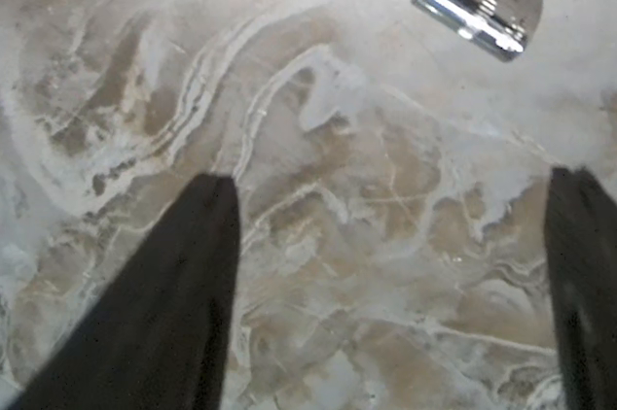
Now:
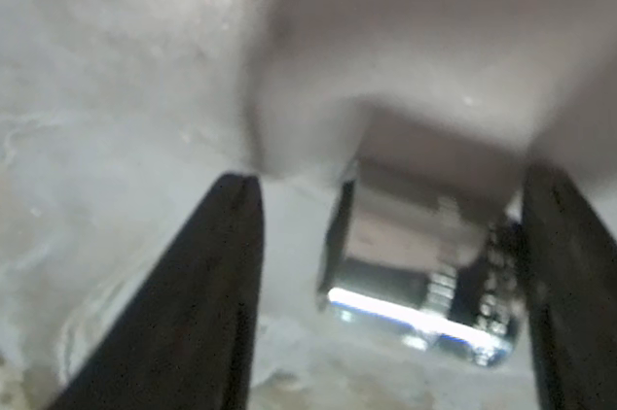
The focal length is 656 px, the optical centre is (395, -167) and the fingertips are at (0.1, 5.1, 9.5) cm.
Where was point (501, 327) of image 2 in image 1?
[518, 36]
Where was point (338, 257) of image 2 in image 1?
out of view
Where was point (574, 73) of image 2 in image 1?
out of view
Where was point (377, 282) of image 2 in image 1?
out of view
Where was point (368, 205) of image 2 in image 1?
out of view
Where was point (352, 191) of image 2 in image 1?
out of view
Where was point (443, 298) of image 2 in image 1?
[487, 13]
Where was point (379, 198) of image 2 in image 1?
out of view
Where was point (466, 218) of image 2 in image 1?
out of view
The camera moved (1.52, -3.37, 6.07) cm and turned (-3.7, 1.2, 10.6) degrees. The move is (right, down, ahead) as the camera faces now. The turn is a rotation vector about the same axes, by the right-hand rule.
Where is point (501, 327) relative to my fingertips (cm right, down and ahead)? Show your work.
Match in image 1: (518, 36)
Lens distortion: small
With the camera's turn undone = (518, 36) rotated by (3.7, -1.2, -10.6) degrees = (533, -34)
Shift in y = -34 − 327 = -361 px
Pixels from centre = -34 − (-167) = 133 px
Depth = (focal length × move down − pixels from centre × move ahead) ÷ shift = (656 × (-3.37) − 133 × 6.07) ÷ (-361) = (-2210.72 − 807.31) ÷ (-361) = -3018.03 ÷ (-361) = 8.4 cm
Right of the camera ≈ 1.4 cm
Down from the camera ≈ 5.9 cm
From the fingertips = (right, down, depth) − fingertips = (1.4, 5.9, 8.4) − (0.1, 5.1, 9.5) = (1.3, 0.8, -1.1) cm
Between the fingers? yes
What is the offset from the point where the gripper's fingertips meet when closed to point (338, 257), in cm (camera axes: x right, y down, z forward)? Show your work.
Match in image 1: out of view, so can't triangulate
Depth by eye ≈ 8.4 cm
Right of the camera ≈ -0.7 cm
Down from the camera ≈ 5.1 cm
From the fingertips = (right, down, depth) − fingertips = (-0.7, 5.1, 8.4) − (0.1, 5.1, 9.5) = (-0.8, 0.0, -1.1) cm
Between the fingers? yes
